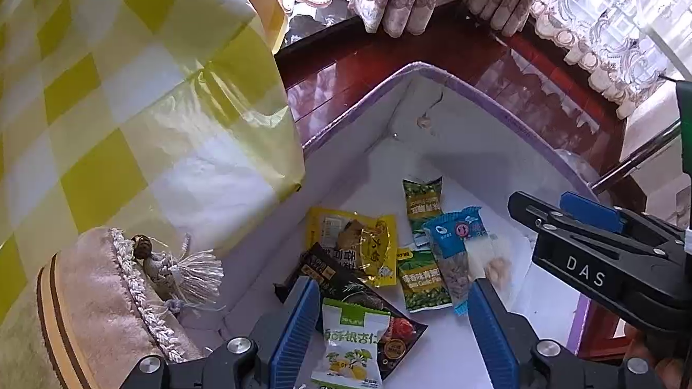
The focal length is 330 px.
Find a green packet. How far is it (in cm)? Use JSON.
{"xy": [419, 274], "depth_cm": 30.5}
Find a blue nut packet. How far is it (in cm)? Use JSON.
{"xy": [448, 231], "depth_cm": 33.3}
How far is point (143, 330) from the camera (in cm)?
8.8
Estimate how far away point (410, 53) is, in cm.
114.5
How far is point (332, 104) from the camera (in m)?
0.941
